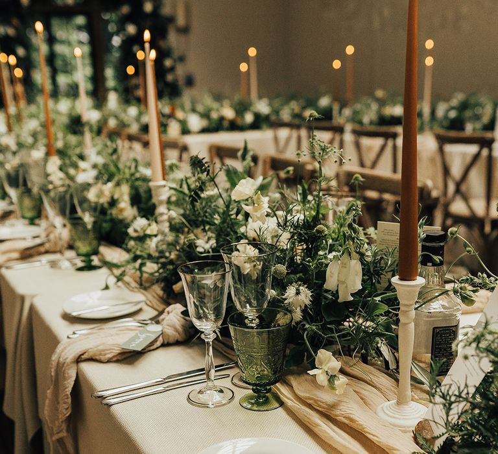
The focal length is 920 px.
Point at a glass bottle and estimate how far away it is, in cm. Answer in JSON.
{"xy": [435, 309], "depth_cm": 126.6}
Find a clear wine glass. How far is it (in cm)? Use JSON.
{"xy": [207, 320], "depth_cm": 125.7}
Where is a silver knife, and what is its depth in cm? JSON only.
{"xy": [157, 381], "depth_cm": 132.2}
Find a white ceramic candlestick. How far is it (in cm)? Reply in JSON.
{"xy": [405, 340], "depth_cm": 116.3}
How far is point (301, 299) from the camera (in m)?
1.285
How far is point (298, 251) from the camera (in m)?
1.384
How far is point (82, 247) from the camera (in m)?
1.956
